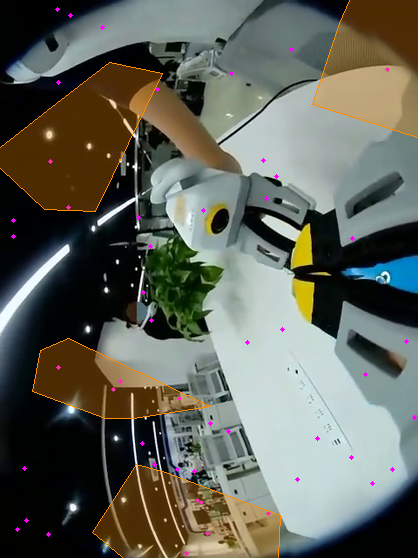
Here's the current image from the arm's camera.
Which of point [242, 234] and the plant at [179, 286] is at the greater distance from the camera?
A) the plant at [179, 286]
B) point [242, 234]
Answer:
A) the plant at [179, 286]
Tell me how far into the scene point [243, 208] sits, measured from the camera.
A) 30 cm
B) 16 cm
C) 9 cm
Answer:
B) 16 cm
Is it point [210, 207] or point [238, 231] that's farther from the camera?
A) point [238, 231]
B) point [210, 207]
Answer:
A) point [238, 231]
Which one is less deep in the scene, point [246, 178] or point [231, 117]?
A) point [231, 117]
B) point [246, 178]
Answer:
B) point [246, 178]
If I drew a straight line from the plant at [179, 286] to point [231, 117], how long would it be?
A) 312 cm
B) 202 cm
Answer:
A) 312 cm
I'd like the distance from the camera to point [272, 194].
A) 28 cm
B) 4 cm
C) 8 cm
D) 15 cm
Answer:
D) 15 cm
